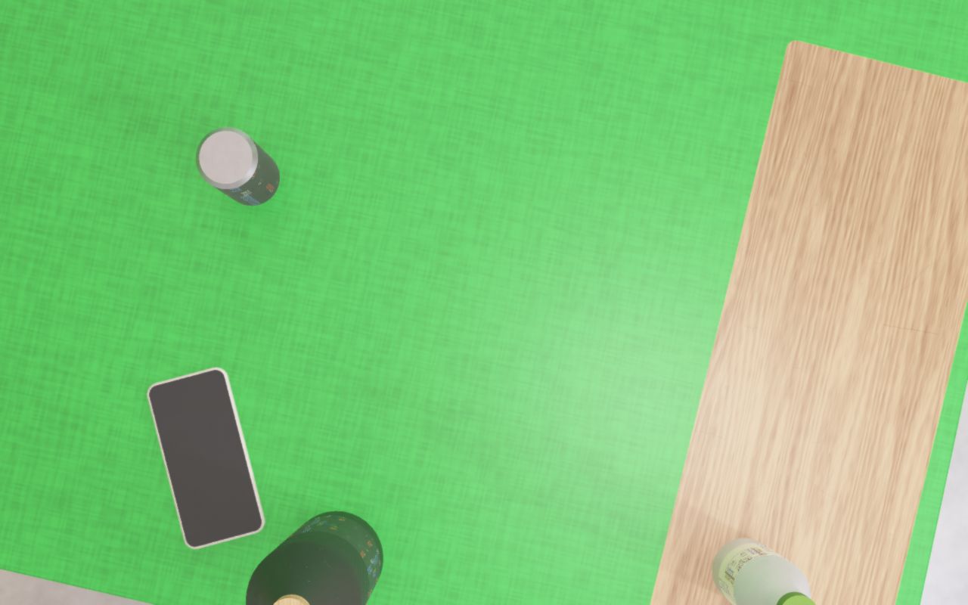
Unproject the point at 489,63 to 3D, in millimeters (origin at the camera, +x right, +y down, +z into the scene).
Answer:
(5, -226, 1318)

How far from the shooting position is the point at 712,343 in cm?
130.6

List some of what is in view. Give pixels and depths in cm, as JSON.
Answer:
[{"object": "phone", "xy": [206, 457], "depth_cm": 129.4}]

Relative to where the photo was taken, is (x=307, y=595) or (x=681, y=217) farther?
(x=681, y=217)

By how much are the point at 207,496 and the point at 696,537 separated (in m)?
0.46

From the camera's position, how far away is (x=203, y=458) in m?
1.29

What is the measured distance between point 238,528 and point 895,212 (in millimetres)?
680

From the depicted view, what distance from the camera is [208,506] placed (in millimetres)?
1292

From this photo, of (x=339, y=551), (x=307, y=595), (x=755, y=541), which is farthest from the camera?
(x=755, y=541)

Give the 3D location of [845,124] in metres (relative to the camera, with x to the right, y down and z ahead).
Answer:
(0.340, -0.168, 1.314)

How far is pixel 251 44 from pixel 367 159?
0.16m

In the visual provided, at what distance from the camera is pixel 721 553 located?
1.28 metres

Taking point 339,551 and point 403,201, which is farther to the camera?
point 403,201

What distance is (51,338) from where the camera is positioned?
1.31 m

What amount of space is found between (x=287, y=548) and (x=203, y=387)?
28.1cm

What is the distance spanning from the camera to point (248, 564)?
1.30 m

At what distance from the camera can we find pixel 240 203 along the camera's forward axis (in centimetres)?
129.3

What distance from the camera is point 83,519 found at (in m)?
1.30
